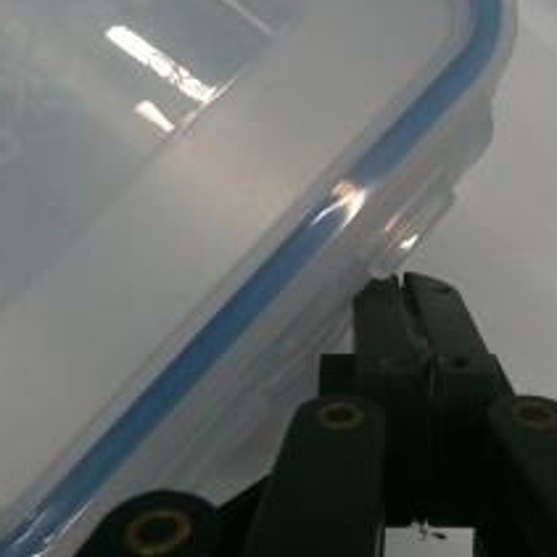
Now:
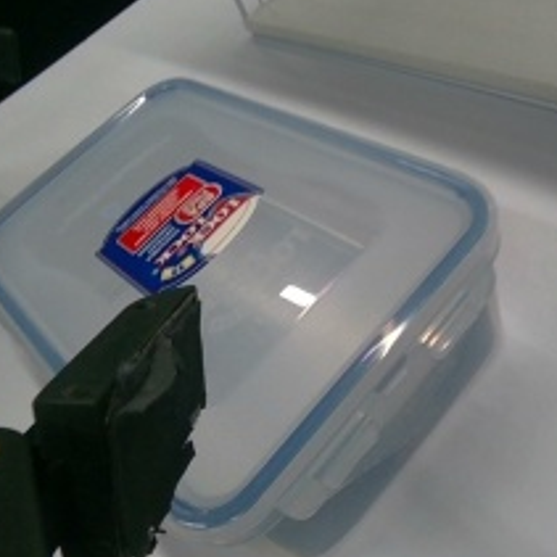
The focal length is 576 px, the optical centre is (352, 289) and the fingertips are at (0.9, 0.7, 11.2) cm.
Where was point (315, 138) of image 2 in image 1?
out of view
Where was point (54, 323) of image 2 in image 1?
out of view
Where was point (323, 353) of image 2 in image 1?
[210, 223]
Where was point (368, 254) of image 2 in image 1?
[283, 50]
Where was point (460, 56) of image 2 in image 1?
out of view
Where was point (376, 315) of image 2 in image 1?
[313, 162]
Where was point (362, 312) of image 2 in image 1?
[285, 155]
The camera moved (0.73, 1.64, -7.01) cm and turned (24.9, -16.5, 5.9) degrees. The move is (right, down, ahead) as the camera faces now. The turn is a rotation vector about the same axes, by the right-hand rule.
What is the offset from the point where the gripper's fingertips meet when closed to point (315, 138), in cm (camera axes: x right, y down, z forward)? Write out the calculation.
Match in image 1: out of view, so can't triangulate
Depth by eye: about 20.0 cm
Right of the camera = (x - centre x) * depth / focal length = (315 - 352) * 20.0 / 576 = -1.3 cm
Down from the camera = (y - centre y) * depth / focal length = (138 - 289) * 20.0 / 576 = -5.2 cm
Offset = (right, down, depth) - fingertips = (-1.3, -5.2, 20.0) - (0.9, 0.7, 11.2) = (-2.2, -5.9, 8.8) cm
Between the fingers? no
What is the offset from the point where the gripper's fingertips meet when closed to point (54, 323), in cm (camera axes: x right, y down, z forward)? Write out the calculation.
Match in image 1: out of view, so can't triangulate
Depth by eye: about 18.9 cm
Right of the camera = (x - centre x) * depth / focal length = (54 - 352) * 18.9 / 576 = -9.8 cm
Down from the camera = (y - centre y) * depth / focal length = (323 - 289) * 18.9 / 576 = 1.1 cm
Offset = (right, down, depth) - fingertips = (-9.8, 1.1, 18.9) - (0.9, 0.7, 11.2) = (-10.7, 0.4, 7.7) cm
Between the fingers? no
